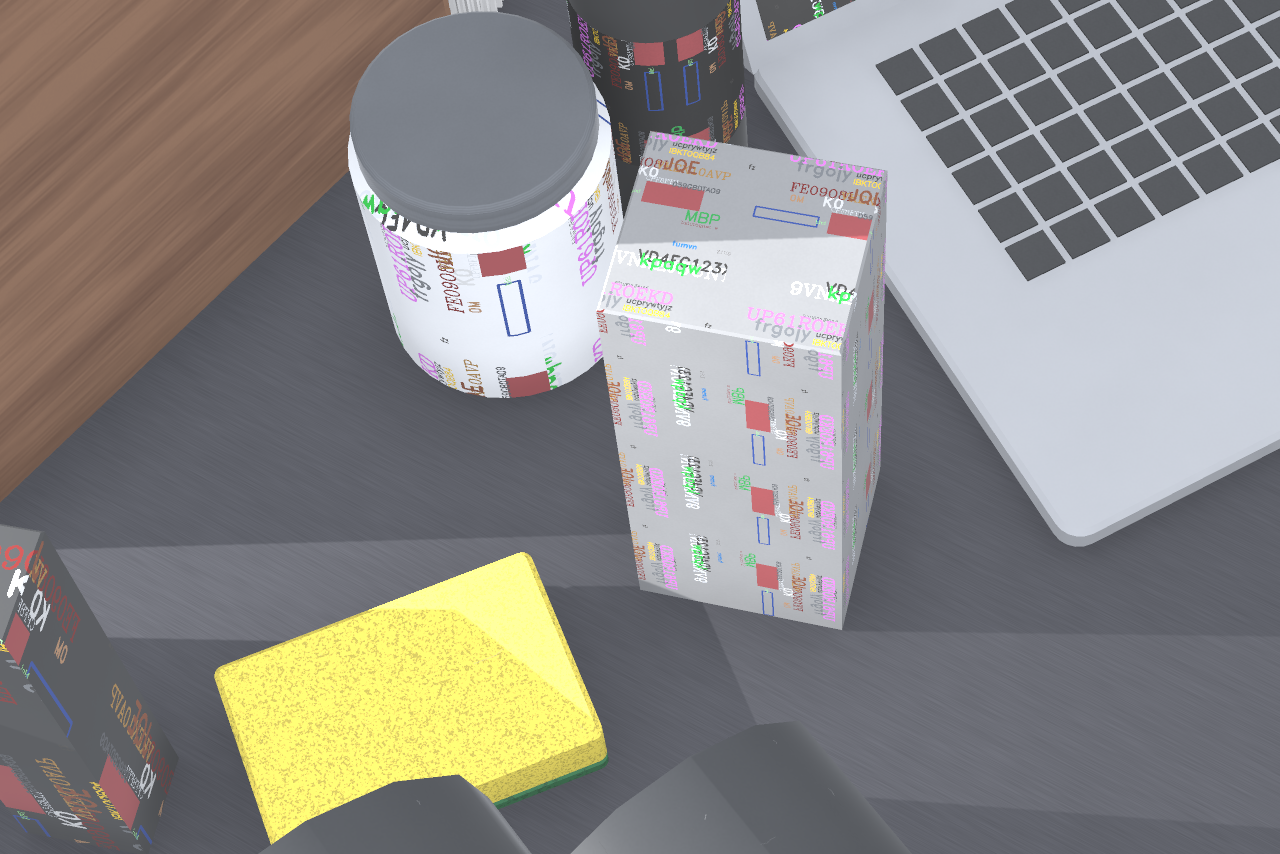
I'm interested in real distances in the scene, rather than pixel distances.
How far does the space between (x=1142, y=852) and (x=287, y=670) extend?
0.289 m

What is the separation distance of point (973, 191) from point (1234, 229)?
0.313 feet

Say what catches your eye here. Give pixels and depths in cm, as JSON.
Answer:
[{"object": "box", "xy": [748, 373], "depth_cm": 76.9}]

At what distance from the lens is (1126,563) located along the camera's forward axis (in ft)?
3.004

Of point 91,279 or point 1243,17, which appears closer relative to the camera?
point 91,279

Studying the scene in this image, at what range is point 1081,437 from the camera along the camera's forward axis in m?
0.927

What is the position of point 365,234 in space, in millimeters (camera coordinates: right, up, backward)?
(-104, 73, -1003)

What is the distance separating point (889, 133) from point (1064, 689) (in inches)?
8.97

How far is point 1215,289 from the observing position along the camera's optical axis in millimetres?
952

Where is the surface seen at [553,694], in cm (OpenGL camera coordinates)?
(-2.9, -8.8, -87.5)

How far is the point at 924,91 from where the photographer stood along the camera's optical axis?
100.1cm

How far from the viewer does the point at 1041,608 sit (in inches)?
35.81

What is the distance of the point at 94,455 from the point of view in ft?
3.164

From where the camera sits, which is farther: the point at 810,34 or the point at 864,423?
the point at 810,34

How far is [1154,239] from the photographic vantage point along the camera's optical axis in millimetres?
964

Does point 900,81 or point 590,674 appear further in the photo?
point 900,81

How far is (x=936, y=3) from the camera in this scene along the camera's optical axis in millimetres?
1022
